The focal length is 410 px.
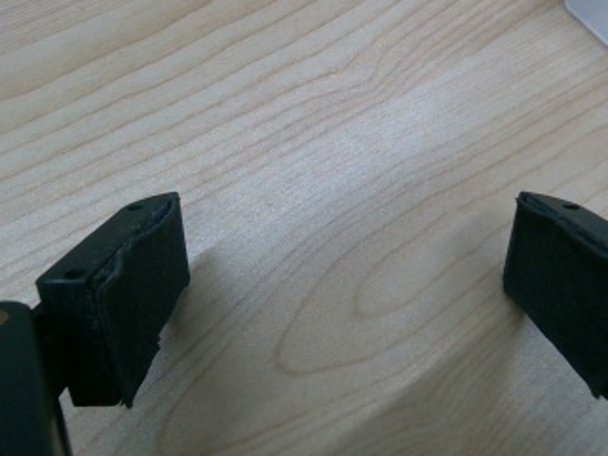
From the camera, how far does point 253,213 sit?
0.111m

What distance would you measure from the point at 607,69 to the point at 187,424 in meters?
0.160

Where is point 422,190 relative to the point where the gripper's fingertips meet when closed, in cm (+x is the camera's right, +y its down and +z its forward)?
(1.9, -1.2, 0.1)

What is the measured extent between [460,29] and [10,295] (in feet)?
0.506

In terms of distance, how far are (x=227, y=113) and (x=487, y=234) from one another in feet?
0.268

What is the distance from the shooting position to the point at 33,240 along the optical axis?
4.29 inches

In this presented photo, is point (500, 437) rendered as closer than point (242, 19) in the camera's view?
Yes

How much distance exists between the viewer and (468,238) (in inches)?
4.19

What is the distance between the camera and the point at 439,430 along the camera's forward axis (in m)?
0.088

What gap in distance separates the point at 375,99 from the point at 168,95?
2.49 inches

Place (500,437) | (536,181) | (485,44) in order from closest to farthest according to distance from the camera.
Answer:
(500,437) → (536,181) → (485,44)

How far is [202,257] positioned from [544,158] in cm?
9.9

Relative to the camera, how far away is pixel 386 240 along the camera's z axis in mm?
107

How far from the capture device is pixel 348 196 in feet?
0.368

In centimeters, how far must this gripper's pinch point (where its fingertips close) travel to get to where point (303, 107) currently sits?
4.3

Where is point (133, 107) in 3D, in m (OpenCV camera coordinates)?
(-0.051, -0.036, 0.126)

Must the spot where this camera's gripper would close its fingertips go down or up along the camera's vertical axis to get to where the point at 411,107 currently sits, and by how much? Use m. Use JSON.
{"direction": "up", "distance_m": 0.039}

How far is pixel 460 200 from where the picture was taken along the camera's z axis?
111 mm

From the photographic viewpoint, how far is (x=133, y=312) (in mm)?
74

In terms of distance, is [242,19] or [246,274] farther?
[242,19]

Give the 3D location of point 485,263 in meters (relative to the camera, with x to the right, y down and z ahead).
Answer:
(0.046, 0.009, 0.103)

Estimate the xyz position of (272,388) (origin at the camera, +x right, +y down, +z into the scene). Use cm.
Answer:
(-0.7, 3.6, 9.3)

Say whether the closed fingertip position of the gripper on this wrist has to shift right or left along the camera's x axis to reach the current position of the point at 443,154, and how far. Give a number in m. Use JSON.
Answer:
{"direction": "right", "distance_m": 0.026}

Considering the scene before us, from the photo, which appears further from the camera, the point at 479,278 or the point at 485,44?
the point at 485,44

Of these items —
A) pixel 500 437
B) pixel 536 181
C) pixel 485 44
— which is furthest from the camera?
pixel 485 44

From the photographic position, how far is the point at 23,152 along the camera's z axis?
0.120m
